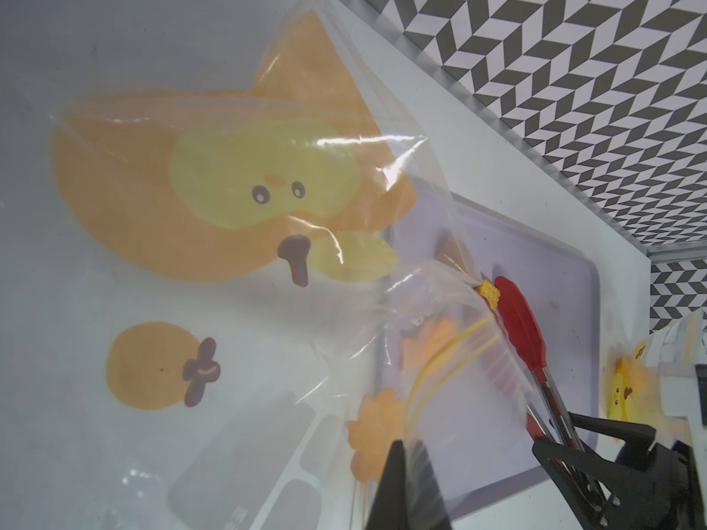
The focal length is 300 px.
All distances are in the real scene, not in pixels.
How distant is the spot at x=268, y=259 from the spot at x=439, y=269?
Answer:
Roughly 16.3 cm in a straight line.
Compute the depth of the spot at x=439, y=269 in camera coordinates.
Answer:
It's 28.7 cm away.
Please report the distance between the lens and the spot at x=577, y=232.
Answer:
About 44.9 cm from the camera.
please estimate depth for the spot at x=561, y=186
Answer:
Close to 45.1 cm.
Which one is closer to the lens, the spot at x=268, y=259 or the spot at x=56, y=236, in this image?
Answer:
The closer one is the spot at x=56, y=236.
